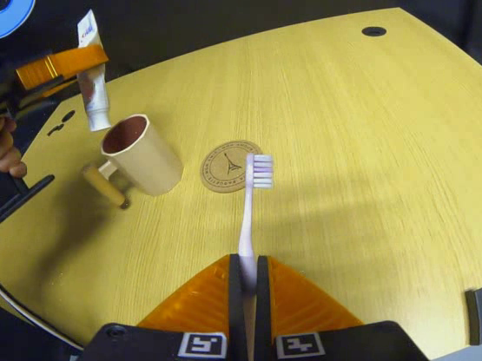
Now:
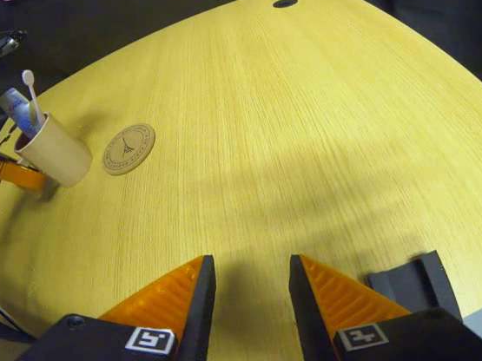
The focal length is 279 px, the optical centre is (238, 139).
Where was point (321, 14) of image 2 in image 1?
[413, 50]
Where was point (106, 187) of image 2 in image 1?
[207, 203]
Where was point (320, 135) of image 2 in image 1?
[434, 175]
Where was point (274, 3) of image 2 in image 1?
[363, 30]
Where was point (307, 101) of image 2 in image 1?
[418, 140]
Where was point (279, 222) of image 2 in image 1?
[403, 251]
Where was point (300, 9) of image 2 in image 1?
[391, 41]
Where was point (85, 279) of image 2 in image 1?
hidden
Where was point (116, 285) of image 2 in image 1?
hidden
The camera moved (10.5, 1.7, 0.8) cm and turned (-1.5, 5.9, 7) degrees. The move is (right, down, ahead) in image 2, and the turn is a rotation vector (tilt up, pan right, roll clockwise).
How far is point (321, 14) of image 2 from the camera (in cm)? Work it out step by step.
In image 1: (413, 50)
Lens distortion: too large to triangulate
Depth ≈ 41.9 cm
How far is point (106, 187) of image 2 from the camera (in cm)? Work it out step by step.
In image 1: (207, 203)
Lens distortion: too large to triangulate
Depth ≈ 31.5 cm
